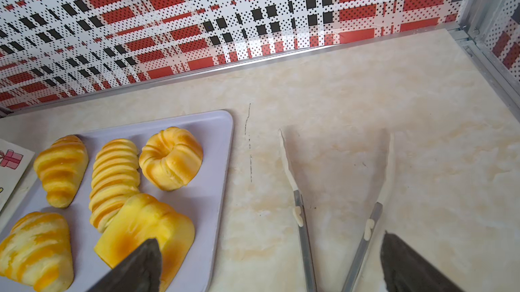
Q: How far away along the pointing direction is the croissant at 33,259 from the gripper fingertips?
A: roughly 12.6 centimeters
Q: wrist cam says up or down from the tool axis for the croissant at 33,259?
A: down
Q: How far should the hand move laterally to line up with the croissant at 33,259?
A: 30.8 centimeters to the left
